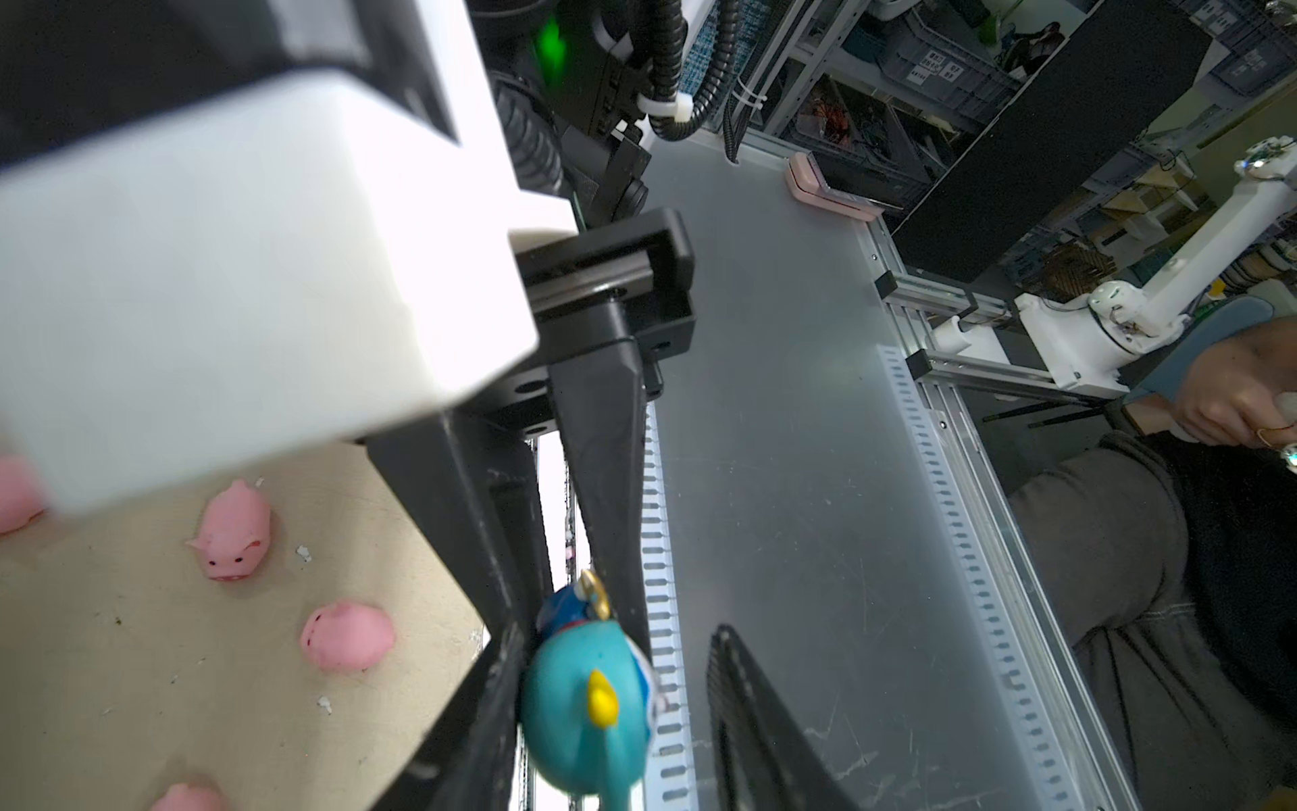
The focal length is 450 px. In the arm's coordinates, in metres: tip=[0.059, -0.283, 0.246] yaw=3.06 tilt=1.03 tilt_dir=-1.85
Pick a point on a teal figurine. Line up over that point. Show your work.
Teal figurine: at (592, 697)
Where the gripper would land: (619, 654)
Error right in the image: about -0.009 m
Error up in the image: about -0.006 m
Image right, in the arm's axes = (cos(yaw), sin(yaw)) = (cos(3.06), sin(3.06)) = (-0.997, 0.082)
Image up, in the arm's axes = (-sin(yaw), cos(yaw)) = (-0.082, -0.997)
Move = error right * image right + error up * image up = -0.009 * (-0.997, 0.082) + (-0.006) * (-0.082, -0.997) = (0.009, 0.005) m
New position = tip + move = (0.059, -0.283) + (0.009, 0.005) = (0.068, -0.278) m
Length of the move = sqrt(0.009^2 + 0.005^2) = 0.010 m
Lined up already (within 0.02 m)? 0.010 < 0.02, so yes
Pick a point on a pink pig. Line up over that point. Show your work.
Pink pig: at (232, 542)
Where the gripper would land: (619, 654)
Error right in the image: about -0.152 m
Error up in the image: about 0.057 m
Image right, in the arm's axes = (cos(yaw), sin(yaw)) = (cos(3.06), sin(3.06)) = (-0.997, 0.082)
Image up, in the arm's axes = (-sin(yaw), cos(yaw)) = (-0.082, -0.997)
Move = error right * image right + error up * image up = -0.152 * (-0.997, 0.082) + 0.057 * (-0.082, -0.997) = (0.147, -0.069) m
New position = tip + move = (0.059, -0.283) + (0.147, -0.069) = (0.206, -0.352) m
Length of the move = sqrt(0.147^2 + (-0.069)^2) = 0.162 m
Lined up already (within 0.02 m)? 0.162 >= 0.02, so no
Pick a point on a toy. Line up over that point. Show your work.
Toy: at (348, 634)
Where the gripper would land: (619, 654)
Error right in the image: about -0.085 m
Error up in the image: about 0.015 m
Image right, in the arm's axes = (cos(yaw), sin(yaw)) = (cos(3.06), sin(3.06)) = (-0.997, 0.082)
Image up, in the arm's axes = (-sin(yaw), cos(yaw)) = (-0.082, -0.997)
Move = error right * image right + error up * image up = -0.085 * (-0.997, 0.082) + 0.015 * (-0.082, -0.997) = (0.084, -0.022) m
New position = tip + move = (0.059, -0.283) + (0.084, -0.022) = (0.143, -0.305) m
Length of the move = sqrt(0.084^2 + (-0.022)^2) = 0.087 m
Lined up already (within 0.02 m)? 0.087 >= 0.02, so no
